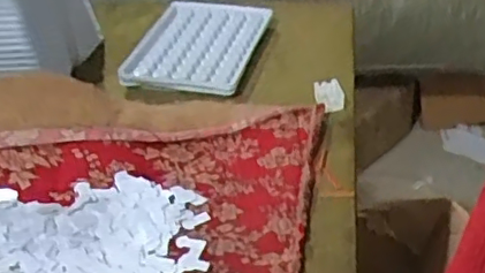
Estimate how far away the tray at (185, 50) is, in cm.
53.8
